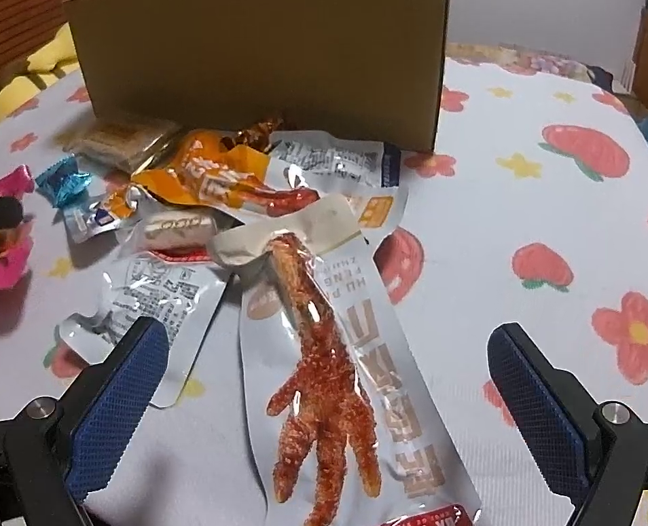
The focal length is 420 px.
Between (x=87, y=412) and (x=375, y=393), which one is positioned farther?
(x=375, y=393)

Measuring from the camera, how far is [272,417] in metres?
0.144

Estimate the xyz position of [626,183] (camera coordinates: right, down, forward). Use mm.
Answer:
(220, -50, 242)

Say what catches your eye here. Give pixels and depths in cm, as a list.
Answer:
- open cardboard box (264,47): 24.3 cm
- chicken-foot packet (339,380): 14.7 cm

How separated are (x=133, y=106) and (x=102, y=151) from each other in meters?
0.068

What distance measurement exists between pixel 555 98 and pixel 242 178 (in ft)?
1.007

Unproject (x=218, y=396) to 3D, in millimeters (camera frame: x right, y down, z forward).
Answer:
(-43, 56, 163)

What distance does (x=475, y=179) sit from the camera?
0.831 ft

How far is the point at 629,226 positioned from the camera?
0.213 meters

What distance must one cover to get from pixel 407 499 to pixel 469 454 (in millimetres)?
32

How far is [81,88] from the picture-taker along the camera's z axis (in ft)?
1.340

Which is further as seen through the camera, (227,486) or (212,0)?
(212,0)

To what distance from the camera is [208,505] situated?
0.429 feet

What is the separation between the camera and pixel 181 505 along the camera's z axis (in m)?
0.130

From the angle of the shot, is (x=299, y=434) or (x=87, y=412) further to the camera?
(x=299, y=434)

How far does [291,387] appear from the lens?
0.152 m

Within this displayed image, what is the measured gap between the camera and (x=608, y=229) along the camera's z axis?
0.699 ft

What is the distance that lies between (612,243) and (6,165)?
19.08 inches
